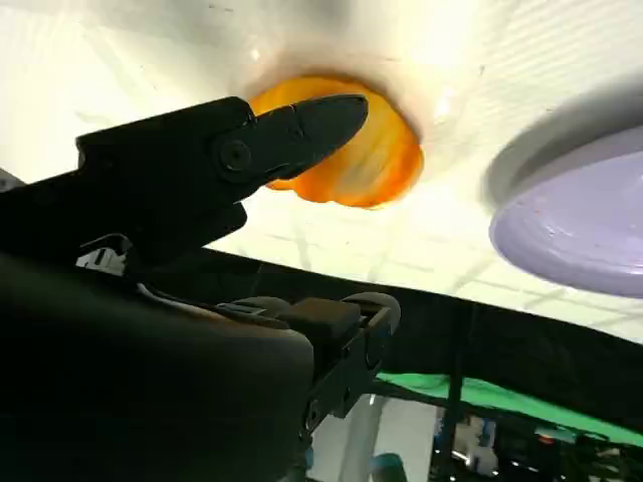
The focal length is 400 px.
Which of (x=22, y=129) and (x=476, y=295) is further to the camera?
(x=476, y=295)

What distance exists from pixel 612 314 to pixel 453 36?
39.6 centimetres

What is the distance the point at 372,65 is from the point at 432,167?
0.081m

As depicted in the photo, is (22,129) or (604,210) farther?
(22,129)

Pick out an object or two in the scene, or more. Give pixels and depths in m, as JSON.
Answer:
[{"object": "plate", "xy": [573, 222], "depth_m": 0.238}]

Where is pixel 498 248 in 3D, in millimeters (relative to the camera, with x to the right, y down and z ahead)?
(107, 2, 237)

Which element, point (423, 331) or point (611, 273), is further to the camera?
point (423, 331)

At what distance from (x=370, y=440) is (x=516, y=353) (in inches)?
36.45

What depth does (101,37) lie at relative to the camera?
0.185 metres

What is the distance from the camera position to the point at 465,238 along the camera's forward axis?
1.025ft

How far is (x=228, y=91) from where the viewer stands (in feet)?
0.668

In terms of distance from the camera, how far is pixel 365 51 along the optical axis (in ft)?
0.520

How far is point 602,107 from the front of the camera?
15.8 centimetres

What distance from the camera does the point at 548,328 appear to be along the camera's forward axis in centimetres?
75.2

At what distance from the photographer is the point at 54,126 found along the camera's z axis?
283mm

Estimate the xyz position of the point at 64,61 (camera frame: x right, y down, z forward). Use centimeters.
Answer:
(-13.7, -9.8, 20.9)

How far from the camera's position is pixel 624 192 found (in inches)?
8.00

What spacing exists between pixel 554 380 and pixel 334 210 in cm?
65.6
